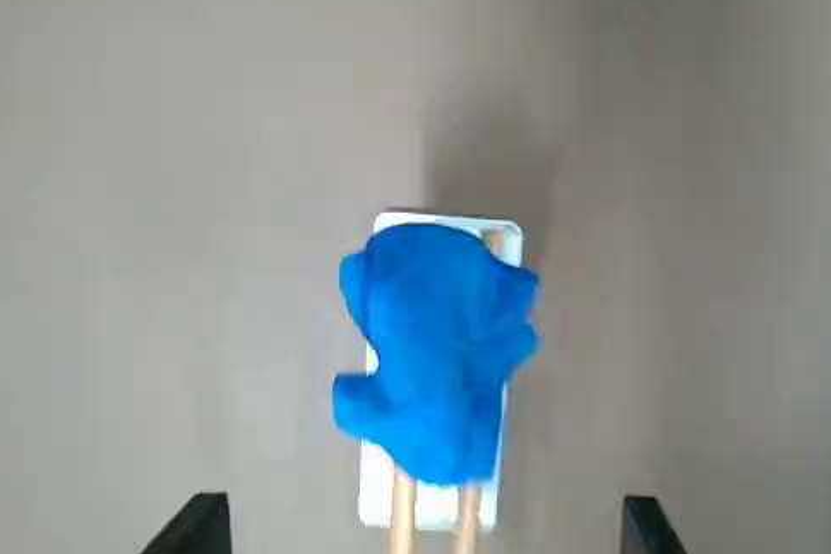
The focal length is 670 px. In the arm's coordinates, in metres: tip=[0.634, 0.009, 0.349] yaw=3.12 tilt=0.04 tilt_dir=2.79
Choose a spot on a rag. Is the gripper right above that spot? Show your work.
Rag: pixel (434, 342)
Where the gripper would land: (442, 346)
Gap right in the image ≈ -0.004 m
Gap up in the image ≈ 0.003 m
Image right, in the arm's axes = (cos(yaw), sin(yaw)) = (cos(3.12), sin(3.12)) = (-1.000, 0.022)
Image up, in the arm's axes = (-sin(yaw), cos(yaw)) = (-0.022, -1.000)
Move = gap right × image right + gap up × image up = -0.004 × (-1.000, 0.022) + 0.003 × (-0.022, -1.000) = (0.004, -0.003) m
New position = tip + move = (0.634, 0.009) + (0.004, -0.003) = (0.638, 0.006) m
Length of the move = √(0.004² + (-0.003)²) = 0.005 m
Lined up (within 0.02 m)? 0.005 < 0.02, so yes
